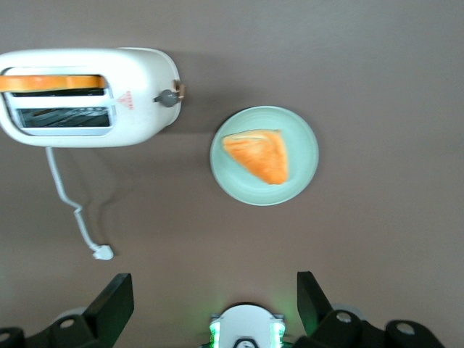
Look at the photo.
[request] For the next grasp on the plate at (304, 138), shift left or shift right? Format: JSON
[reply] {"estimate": "right"}
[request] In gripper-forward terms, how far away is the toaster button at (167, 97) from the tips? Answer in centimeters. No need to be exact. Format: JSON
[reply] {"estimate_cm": 24}
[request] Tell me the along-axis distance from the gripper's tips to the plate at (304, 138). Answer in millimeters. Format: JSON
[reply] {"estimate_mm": 381}
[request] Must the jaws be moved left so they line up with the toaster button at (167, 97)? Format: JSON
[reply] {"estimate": true}
